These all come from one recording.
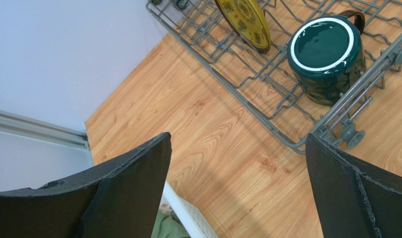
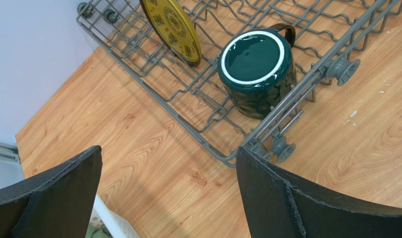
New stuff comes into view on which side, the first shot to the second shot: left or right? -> right
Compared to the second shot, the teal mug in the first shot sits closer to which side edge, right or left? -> right
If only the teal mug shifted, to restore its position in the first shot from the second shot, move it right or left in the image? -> right
